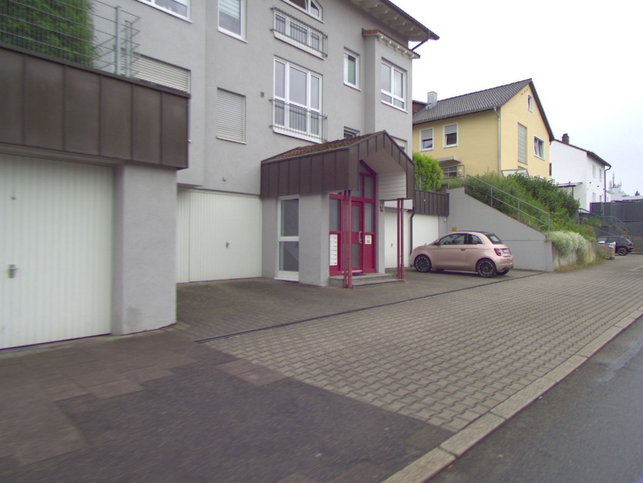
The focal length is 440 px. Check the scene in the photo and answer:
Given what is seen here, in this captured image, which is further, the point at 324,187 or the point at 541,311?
the point at 324,187

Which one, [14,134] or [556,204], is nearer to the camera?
[14,134]

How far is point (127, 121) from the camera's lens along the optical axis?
6.01 metres

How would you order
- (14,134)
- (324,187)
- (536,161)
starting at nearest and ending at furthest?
(14,134), (324,187), (536,161)

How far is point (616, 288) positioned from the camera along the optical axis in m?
12.1

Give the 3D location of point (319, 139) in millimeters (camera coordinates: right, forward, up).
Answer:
(-81, 14798, 3309)

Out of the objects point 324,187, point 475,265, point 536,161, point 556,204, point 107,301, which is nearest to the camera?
point 107,301

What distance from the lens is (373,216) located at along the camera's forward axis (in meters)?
13.3

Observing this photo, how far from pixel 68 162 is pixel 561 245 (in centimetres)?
1784

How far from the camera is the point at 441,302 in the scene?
9.27 m

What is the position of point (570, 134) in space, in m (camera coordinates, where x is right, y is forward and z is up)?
(27.31, 48.32, 11.25)

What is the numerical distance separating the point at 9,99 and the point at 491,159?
2615 centimetres

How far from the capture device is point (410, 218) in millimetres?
18962

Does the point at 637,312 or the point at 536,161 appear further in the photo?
the point at 536,161

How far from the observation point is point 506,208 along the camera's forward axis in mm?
19477

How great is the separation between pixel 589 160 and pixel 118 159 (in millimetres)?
47440

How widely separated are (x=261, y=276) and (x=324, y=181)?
11.5 ft

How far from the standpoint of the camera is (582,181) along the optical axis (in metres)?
43.4

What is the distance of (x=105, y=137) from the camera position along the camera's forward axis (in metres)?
5.81

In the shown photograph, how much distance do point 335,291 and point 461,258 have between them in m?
6.90

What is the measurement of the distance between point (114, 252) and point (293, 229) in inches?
314

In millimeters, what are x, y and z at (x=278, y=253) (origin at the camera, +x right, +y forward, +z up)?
(-1241, 12670, -347)

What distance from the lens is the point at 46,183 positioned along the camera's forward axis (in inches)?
228
